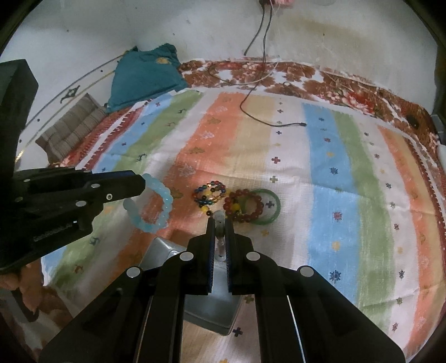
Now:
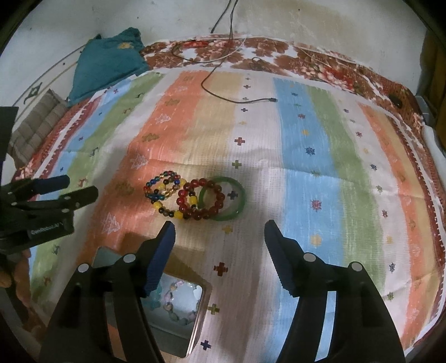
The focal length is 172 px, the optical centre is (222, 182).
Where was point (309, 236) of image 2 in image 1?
[330, 242]
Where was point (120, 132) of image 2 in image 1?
[166, 143]
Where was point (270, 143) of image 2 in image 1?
[300, 163]
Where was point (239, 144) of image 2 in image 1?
[275, 162]
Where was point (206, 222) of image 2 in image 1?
[247, 225]
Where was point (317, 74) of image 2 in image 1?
[341, 99]
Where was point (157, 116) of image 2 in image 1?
[201, 132]
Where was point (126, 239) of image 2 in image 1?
[174, 236]
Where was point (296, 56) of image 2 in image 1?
[322, 81]
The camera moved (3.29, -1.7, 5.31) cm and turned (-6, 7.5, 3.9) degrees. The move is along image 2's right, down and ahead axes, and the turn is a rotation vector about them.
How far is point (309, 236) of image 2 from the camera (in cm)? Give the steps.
In image 1: (330, 242)
Lens distortion: too large to triangulate
Depth by eye ≈ 22.5 cm
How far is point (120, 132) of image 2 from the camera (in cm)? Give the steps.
In image 1: (166, 143)
Lens distortion: too large to triangulate
Depth by eye ≈ 35.3 cm
